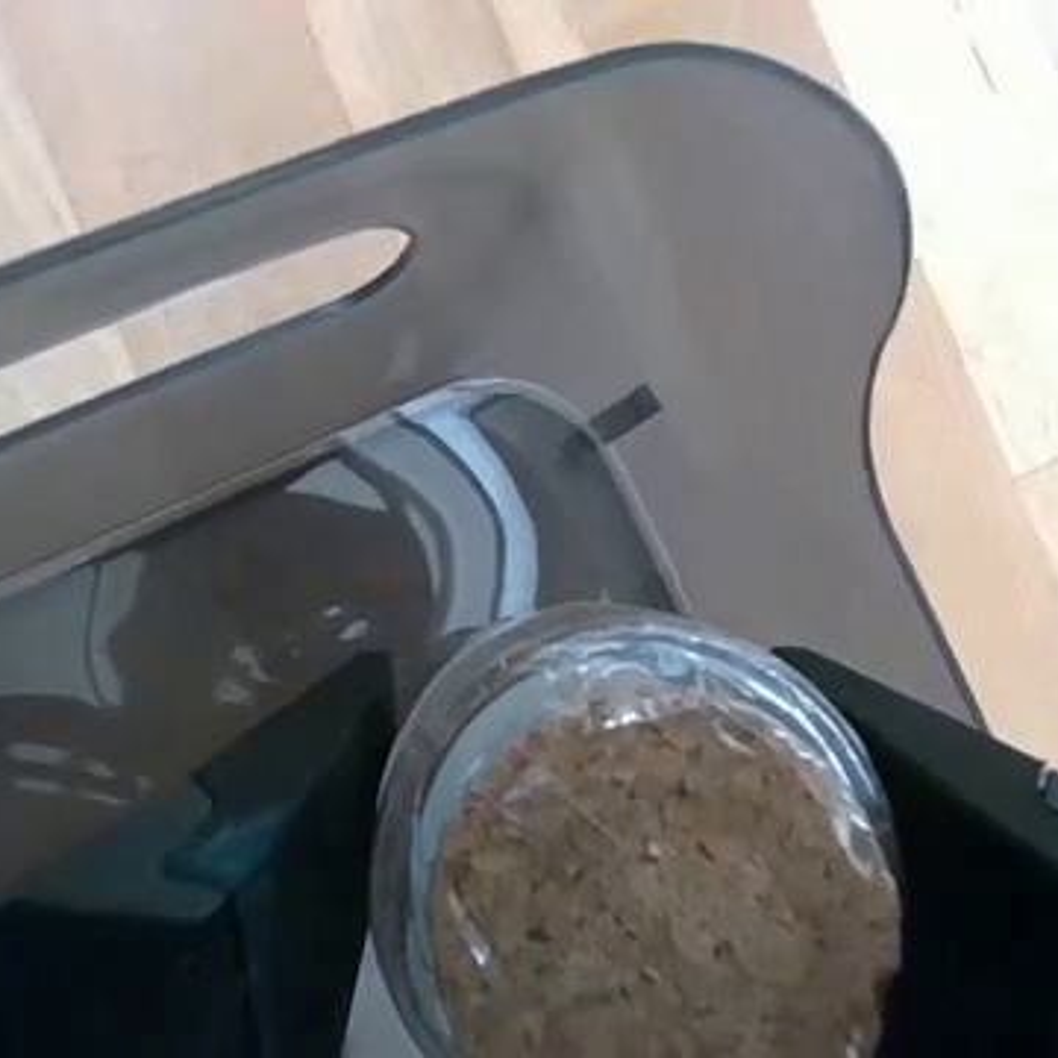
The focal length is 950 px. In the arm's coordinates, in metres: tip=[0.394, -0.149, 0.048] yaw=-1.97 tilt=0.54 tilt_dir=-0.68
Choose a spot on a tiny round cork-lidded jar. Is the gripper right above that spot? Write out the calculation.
Tiny round cork-lidded jar: pixel (633, 886)
Where the gripper would land: (582, 694)
Gap right in the picture ≈ -0.005 m (measured parallel to the ground, though from here the point appears right of the landing spot)
Gap up in the picture ≈ -0.013 m
Picture right, in the arm's axes = (cos(yaw), sin(yaw)) = (cos(-1.97), sin(-1.97)) = (-0.389, -0.921)
Picture up, in the arm's axes = (-sin(yaw), cos(yaw)) = (0.921, -0.389)
Move = gap right × picture right + gap up × picture up = -0.005 × (-0.389, -0.921) + (-0.013) × (0.921, -0.389) = (-0.010, 0.010) m
New position = tip + move = (0.394, -0.149) + (-0.010, 0.010) = (0.384, -0.139) m
Distance to move = √((-0.010)² + 0.010²) = 0.014 m
Lined up (within 0.02 m)? 0.014 < 0.02, so yes
